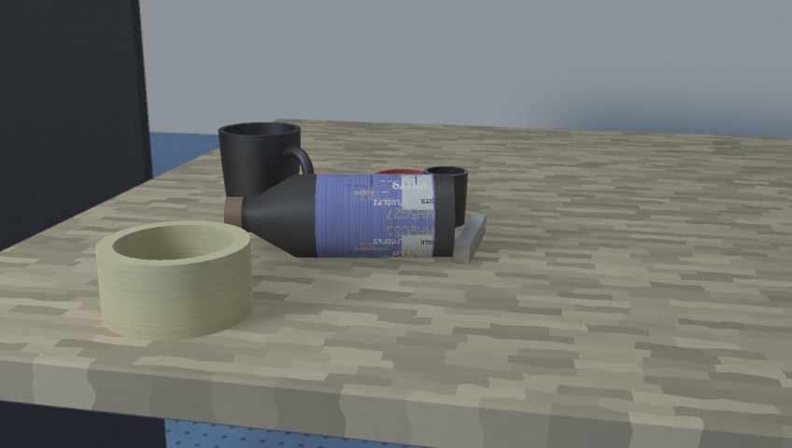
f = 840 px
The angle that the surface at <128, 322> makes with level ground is 90 degrees.
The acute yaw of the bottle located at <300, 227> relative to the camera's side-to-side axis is 1 degree.
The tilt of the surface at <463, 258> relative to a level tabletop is 90 degrees.
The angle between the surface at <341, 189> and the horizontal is 35 degrees.
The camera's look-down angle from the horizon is 16 degrees.
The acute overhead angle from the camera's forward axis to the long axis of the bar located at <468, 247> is 14 degrees.
